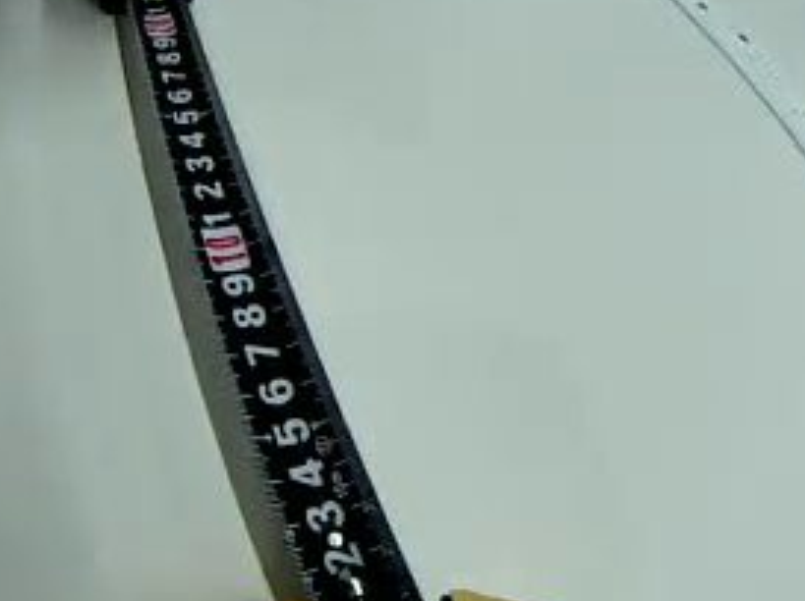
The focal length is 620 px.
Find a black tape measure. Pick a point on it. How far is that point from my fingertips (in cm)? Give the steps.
Where the fingertips would meet: pixel (405, 594), depth ≈ 12.5 cm
Black tape measure: pixel (302, 484), depth ≈ 12.6 cm
Ahead = object depth − fingertip depth = 12.6 − 12.5 = 0.1 cm
Right of the fingertips ≈ -2.2 cm
Down from the fingertips ≈ -2.5 cm
Distance = √(ahead² + right² + down²) = √(0.1² + (-2.2)² + (-2.5)²) = 3.3 cm
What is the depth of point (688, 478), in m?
0.16
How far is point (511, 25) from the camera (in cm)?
25.5
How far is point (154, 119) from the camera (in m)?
0.17
